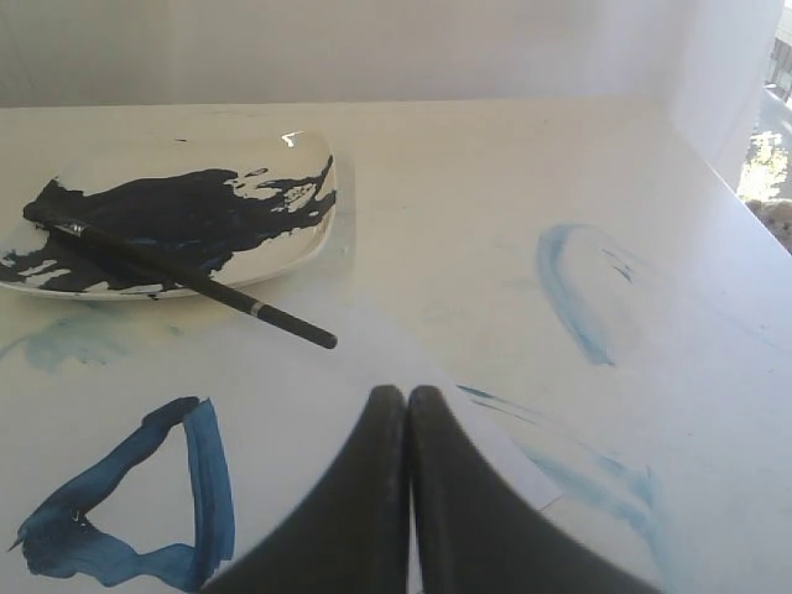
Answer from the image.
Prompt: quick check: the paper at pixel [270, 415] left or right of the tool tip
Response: Left

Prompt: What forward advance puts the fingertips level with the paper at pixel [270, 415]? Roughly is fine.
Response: About 17 centimetres

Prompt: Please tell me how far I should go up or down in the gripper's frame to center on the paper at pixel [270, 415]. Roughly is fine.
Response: Down 11 centimetres

